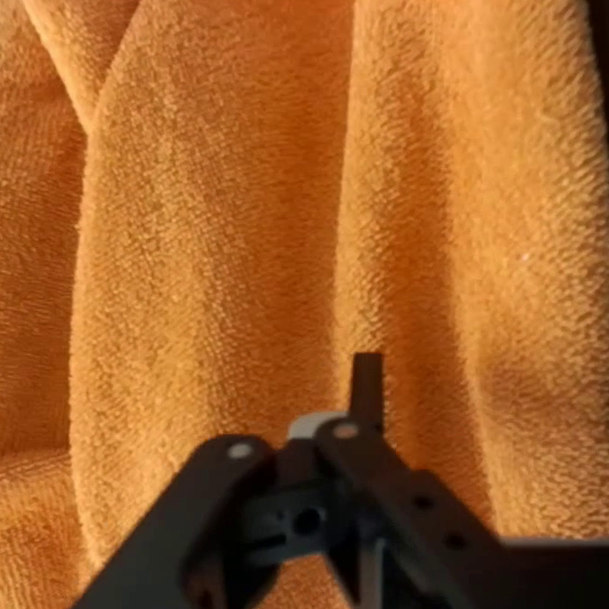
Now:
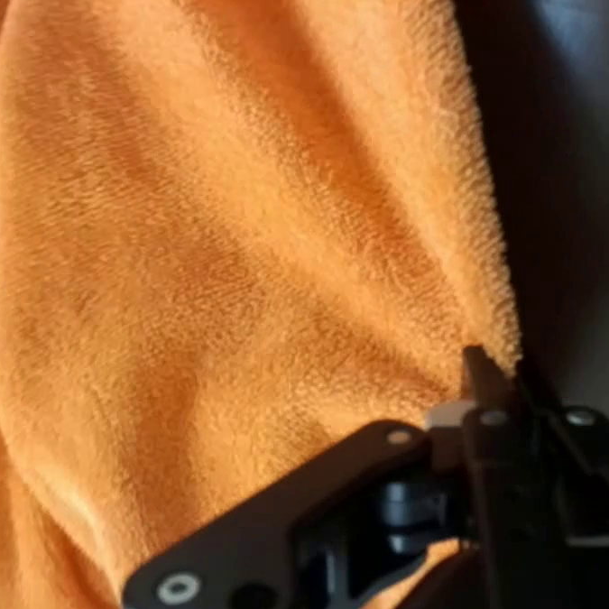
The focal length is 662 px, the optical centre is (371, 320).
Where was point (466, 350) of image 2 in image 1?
moved
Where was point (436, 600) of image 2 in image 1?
on the gripper
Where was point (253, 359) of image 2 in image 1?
hidden
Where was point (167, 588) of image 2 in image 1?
on the gripper
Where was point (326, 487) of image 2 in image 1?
on the gripper
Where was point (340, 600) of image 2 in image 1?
on the gripper
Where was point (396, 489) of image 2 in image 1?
on the gripper
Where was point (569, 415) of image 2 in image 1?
on the gripper
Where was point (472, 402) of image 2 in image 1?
on the gripper
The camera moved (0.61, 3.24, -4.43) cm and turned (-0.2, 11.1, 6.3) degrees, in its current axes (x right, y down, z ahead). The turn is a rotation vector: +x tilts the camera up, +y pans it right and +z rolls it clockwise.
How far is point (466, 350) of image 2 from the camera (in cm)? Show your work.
In image 1: it moved, so can't triangulate
Depth by eye ≈ 16.4 cm
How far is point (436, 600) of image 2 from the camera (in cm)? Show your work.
In image 1: it moves with the camera, so can't triangulate
Depth by eye ≈ 8.5 cm
